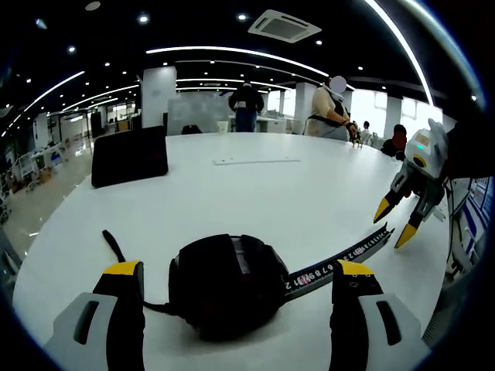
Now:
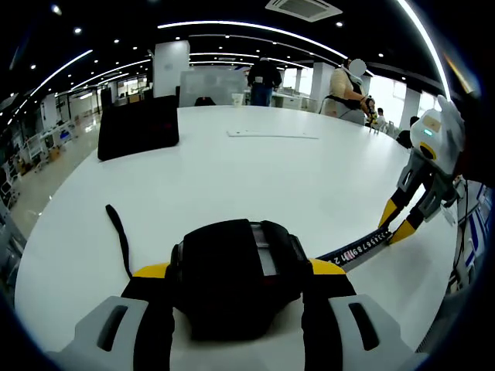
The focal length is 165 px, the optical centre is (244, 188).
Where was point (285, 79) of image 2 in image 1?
[269, 102]
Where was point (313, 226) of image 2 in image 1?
[299, 244]
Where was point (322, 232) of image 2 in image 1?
[307, 248]
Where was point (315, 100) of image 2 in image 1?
[299, 120]
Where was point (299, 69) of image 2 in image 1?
[282, 91]
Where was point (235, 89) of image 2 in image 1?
[220, 115]
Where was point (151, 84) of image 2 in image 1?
[140, 110]
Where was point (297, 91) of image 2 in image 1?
[281, 113]
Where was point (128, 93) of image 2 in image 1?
[117, 118]
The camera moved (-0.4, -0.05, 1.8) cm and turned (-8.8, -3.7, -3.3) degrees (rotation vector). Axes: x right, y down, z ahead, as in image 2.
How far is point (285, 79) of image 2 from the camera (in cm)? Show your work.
Same point in image 1: (269, 102)
Lens distortion: too large to triangulate
Estimated depth ≈ 543.3 cm
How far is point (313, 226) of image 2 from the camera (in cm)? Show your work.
Same point in image 1: (299, 244)
Lens distortion: too large to triangulate
Estimated depth ≈ 20.0 cm
